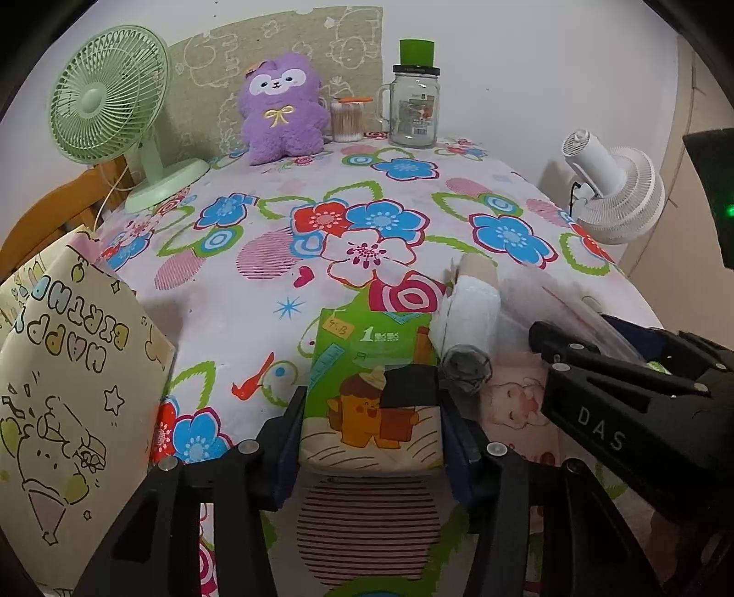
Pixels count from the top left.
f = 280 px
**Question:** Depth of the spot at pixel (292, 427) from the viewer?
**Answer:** 8.9cm

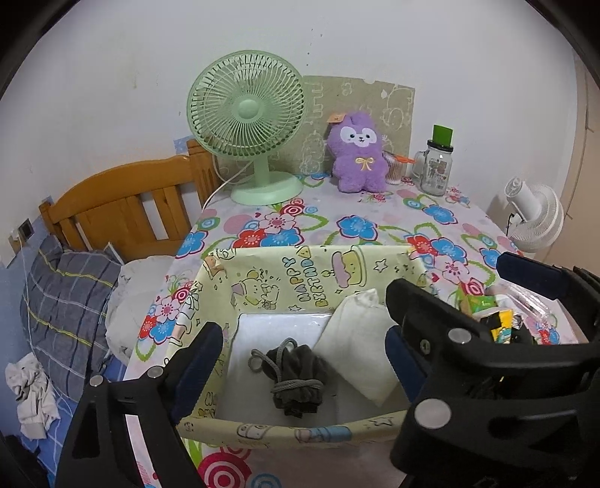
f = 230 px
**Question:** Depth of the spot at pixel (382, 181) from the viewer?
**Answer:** 50.3cm

